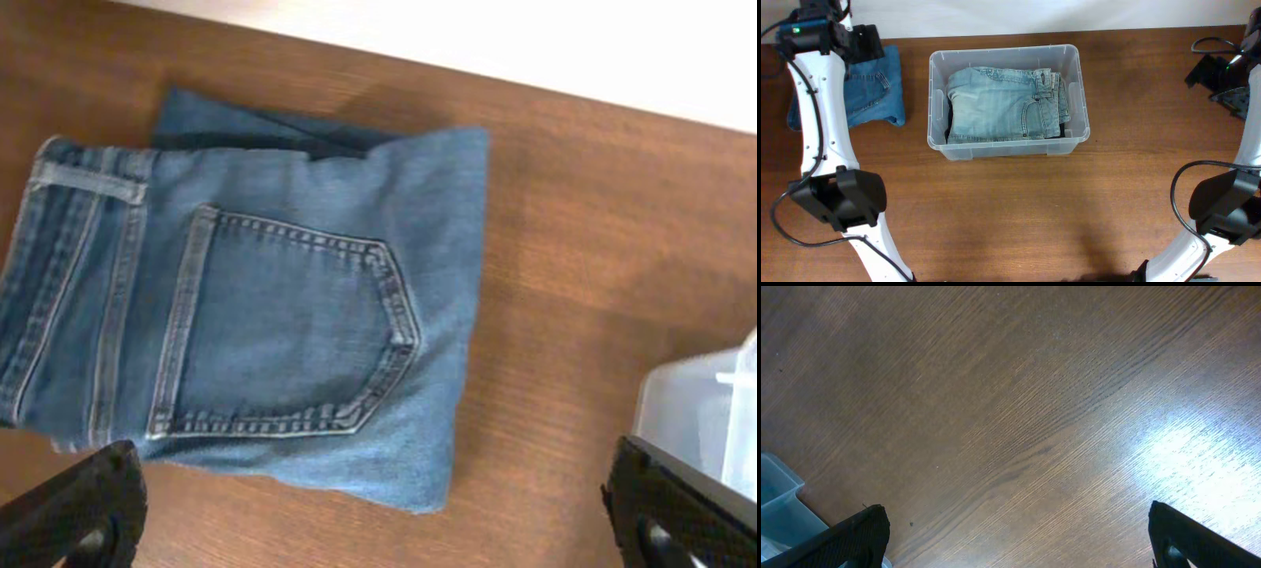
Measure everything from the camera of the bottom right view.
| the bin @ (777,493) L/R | left |
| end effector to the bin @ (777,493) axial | 19.3 centimetres |
